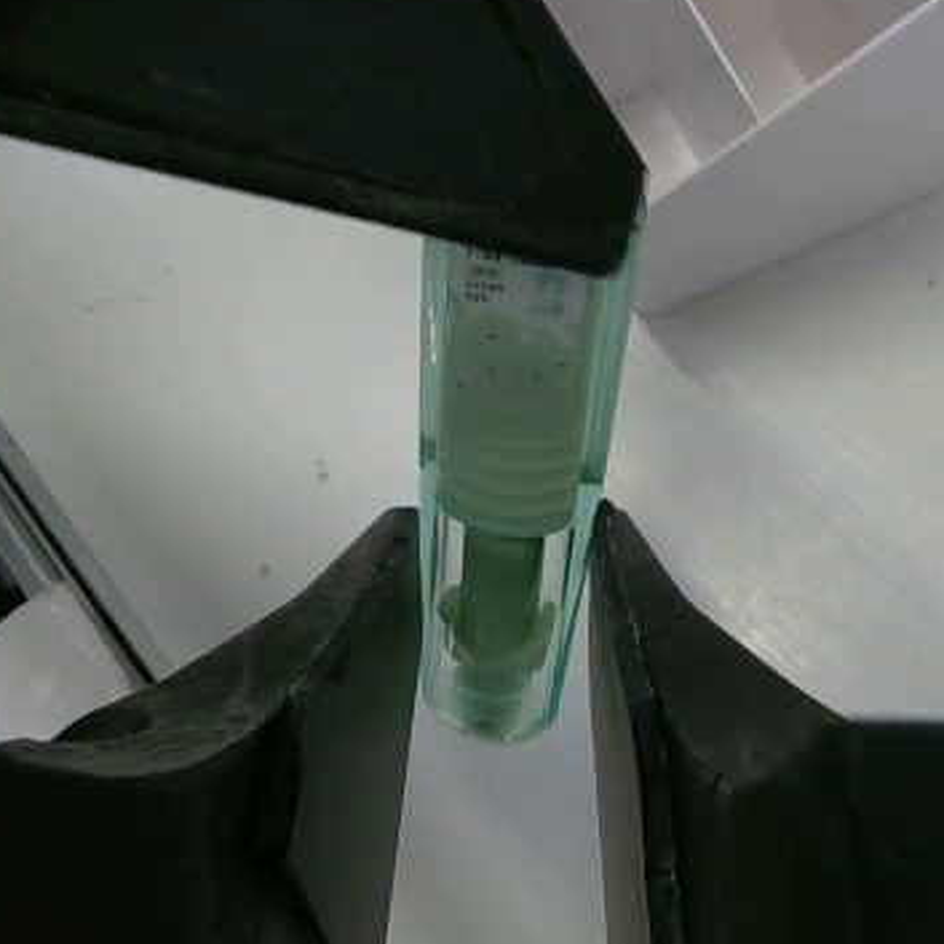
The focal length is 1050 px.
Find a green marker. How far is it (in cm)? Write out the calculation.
Position in the image: (525, 340)
Edges: (422, 480), (599, 489)
Span in pixels = √((599 − 422)² + (489 − 480)²) = 177 px
Physical span ≈ 2.3 cm
Depth = focal length × physical span ÷ span in pixels = 1050 × 2.3 ÷ 177 = 13.6 cm
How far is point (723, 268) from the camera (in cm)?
36.0
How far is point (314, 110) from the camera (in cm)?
10.1
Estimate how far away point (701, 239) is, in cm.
33.3
